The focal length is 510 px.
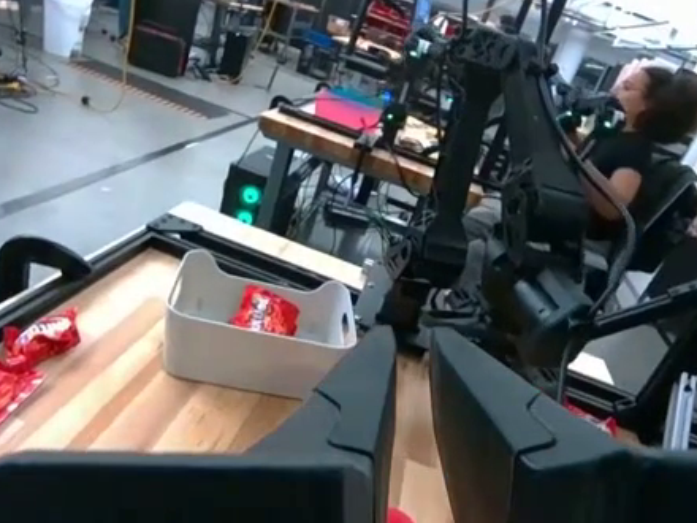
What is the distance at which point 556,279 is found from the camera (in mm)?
448

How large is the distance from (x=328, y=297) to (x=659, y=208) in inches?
63.75

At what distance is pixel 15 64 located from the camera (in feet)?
12.970

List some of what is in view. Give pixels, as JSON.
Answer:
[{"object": "person", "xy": [651, 118]}]

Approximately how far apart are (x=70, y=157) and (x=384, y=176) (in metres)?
2.179

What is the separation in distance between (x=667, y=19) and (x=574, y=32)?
73.1cm

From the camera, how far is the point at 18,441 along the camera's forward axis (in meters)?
0.415

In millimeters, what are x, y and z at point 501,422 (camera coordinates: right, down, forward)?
(20, 21, 67)

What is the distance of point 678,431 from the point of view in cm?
61.8

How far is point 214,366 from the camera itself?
51.9cm

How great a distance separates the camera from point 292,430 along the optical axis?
63 millimetres

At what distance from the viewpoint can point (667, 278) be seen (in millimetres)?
3352

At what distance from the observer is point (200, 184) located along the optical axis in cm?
322.6

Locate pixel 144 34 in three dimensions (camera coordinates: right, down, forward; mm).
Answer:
(-1938, -2169, 4960)

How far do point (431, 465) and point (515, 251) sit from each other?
0.237m

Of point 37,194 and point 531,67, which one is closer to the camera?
point 531,67

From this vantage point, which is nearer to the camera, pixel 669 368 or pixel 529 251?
pixel 529 251

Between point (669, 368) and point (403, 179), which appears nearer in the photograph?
point (669, 368)
